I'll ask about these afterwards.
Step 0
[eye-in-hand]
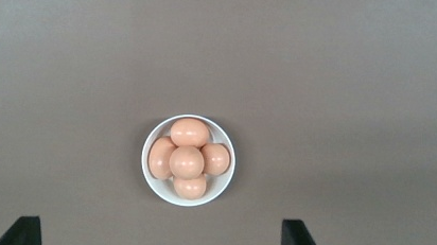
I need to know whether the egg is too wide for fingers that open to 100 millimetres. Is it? no
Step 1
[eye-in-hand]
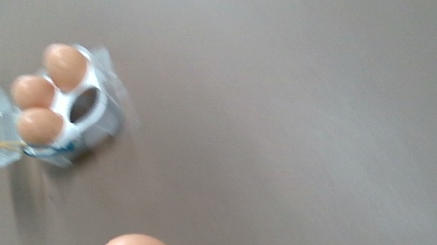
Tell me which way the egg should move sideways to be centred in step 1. right
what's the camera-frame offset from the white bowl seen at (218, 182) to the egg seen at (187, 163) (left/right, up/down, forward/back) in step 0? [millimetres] left: 40 millimetres, up: 31 millimetres and back: 31 millimetres
